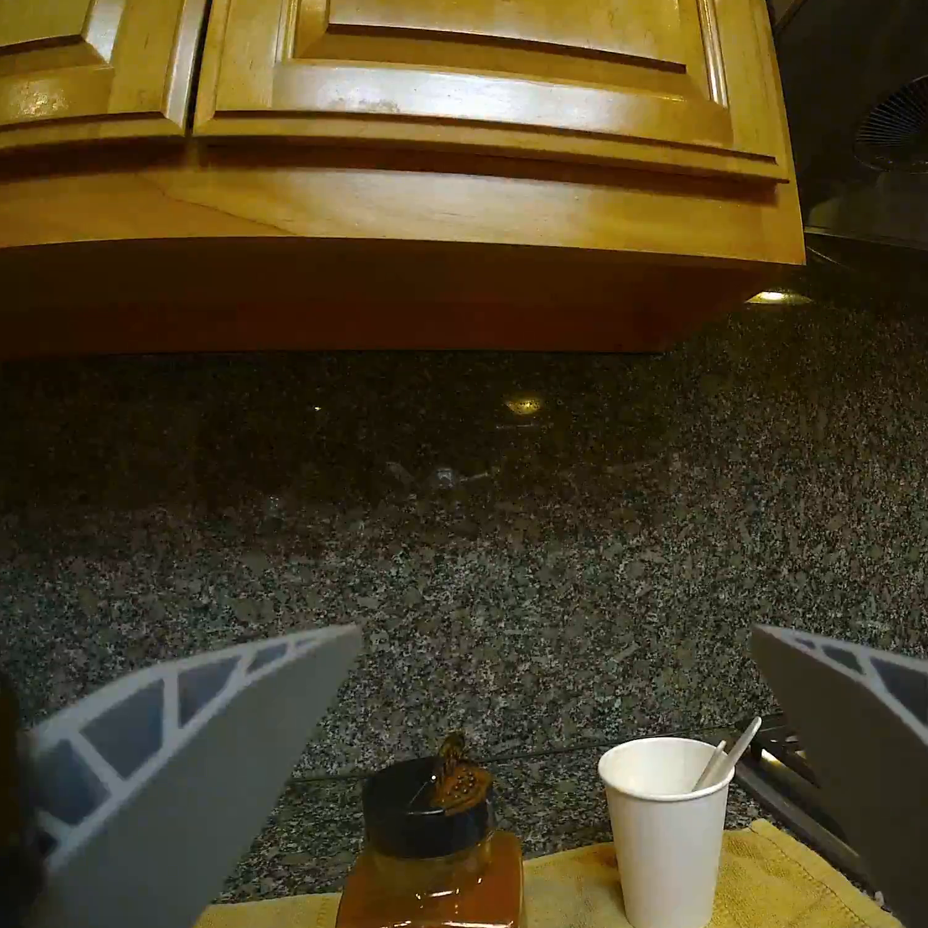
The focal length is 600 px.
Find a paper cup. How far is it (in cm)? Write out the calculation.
Pixel: (666, 826)
Edges: (615, 846), (723, 826)
Apparent size = √((723 - 615)² + (846 - 826)²) = 110 px
Actual size ≈ 6.8 cm
Distance = focal length · actual size / apparent size = 600 · 6.8 / 110 = 37.1 cm
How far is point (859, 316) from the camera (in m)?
0.79
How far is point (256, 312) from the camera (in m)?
0.50
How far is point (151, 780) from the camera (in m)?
0.06
